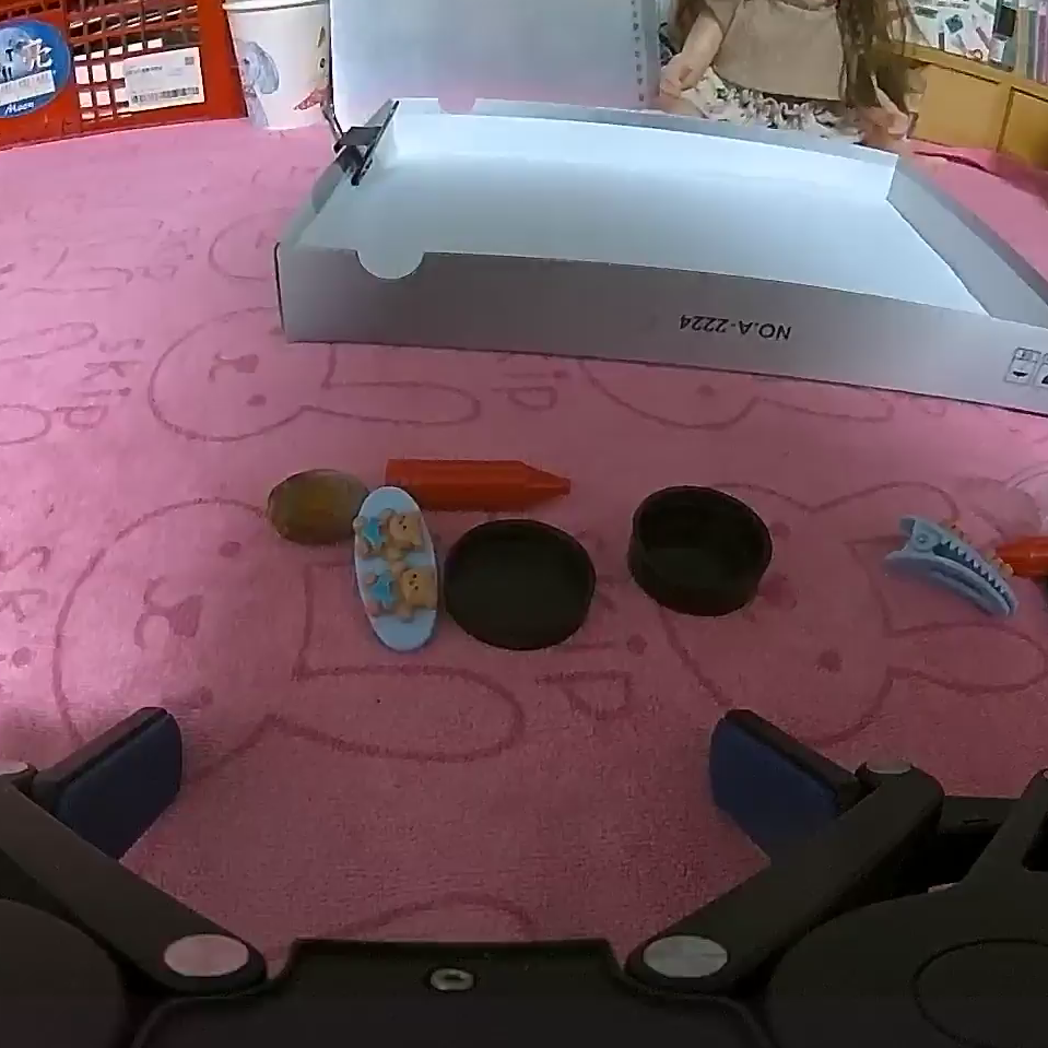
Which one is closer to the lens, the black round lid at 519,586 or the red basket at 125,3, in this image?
the black round lid
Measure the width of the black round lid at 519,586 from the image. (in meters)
0.034 meters
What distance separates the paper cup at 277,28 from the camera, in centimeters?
44.5 centimeters
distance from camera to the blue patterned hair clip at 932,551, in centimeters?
18.2 centimeters
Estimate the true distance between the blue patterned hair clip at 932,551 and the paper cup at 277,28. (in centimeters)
47.6 centimeters
